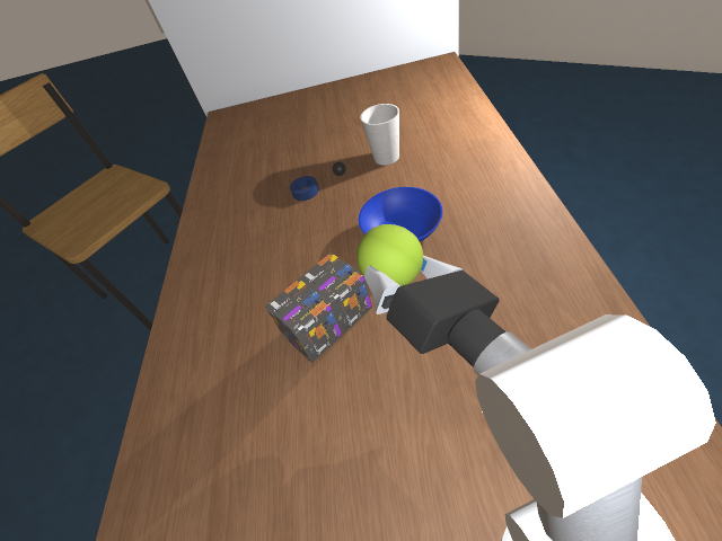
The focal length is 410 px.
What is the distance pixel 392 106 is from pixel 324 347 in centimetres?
50.2

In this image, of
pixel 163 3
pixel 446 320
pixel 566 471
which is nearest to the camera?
pixel 566 471

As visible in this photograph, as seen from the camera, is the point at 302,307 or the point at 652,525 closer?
the point at 652,525

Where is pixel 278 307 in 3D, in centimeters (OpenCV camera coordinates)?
(-11.2, 4.9, 55.7)

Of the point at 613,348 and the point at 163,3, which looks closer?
the point at 613,348

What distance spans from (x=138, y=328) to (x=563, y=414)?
188.8 cm

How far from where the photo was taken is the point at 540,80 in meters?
2.438

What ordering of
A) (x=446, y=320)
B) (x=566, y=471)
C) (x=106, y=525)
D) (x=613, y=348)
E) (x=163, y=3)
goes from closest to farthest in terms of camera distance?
(x=566, y=471) < (x=613, y=348) < (x=446, y=320) < (x=106, y=525) < (x=163, y=3)

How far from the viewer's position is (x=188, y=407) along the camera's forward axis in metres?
0.573

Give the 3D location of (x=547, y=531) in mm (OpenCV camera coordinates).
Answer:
(114, 160, 253)

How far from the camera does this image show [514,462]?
0.716 ft

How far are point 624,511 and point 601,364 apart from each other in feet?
0.289

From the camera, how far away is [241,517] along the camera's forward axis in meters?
0.469

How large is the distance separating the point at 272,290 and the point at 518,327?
0.385 metres

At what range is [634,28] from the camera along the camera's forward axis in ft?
7.296

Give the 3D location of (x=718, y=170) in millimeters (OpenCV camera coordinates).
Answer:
(1489, -416, 1722)

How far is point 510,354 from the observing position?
391 mm

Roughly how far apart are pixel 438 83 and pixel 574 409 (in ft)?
3.329

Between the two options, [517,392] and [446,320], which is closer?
[517,392]

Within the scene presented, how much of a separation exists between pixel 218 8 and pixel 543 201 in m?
0.883

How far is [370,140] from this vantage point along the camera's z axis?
81.7cm

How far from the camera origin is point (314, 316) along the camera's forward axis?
536 mm

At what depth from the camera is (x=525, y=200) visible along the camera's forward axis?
28.13 inches
